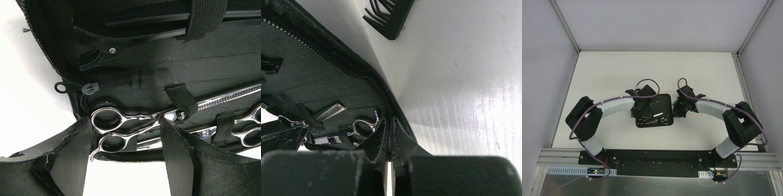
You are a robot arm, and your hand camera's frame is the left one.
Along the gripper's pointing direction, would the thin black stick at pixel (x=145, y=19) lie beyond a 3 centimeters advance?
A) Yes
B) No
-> B
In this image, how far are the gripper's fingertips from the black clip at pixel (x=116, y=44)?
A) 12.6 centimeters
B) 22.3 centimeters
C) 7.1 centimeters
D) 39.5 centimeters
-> C
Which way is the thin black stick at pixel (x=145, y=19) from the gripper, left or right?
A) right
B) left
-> A
